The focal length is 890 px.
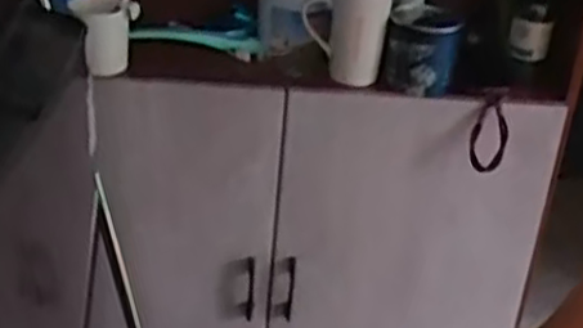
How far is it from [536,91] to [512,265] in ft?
0.968

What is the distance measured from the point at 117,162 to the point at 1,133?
416 millimetres

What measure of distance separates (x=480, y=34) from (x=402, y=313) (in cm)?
48.8

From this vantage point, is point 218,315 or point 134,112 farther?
point 218,315

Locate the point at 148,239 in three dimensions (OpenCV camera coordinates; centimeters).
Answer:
(-21.8, 11.6, 139.4)

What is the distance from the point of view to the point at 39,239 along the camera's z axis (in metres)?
1.479

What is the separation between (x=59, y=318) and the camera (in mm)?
1574

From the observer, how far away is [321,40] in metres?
1.399

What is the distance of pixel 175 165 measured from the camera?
1.356m

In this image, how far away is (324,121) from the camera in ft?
4.306

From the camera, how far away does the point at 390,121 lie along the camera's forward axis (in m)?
1.327

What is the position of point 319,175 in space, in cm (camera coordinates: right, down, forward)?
(4.3, 1.7, 134.1)

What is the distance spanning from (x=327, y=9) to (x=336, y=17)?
0.173 feet

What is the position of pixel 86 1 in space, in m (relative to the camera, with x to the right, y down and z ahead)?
(-0.285, -0.227, 1.276)

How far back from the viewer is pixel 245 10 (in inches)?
56.09

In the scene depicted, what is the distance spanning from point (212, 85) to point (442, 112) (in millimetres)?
343

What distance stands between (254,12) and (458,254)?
0.512 meters

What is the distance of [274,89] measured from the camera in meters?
1.354

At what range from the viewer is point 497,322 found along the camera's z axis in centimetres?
152.3

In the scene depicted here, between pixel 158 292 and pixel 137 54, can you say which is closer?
pixel 137 54
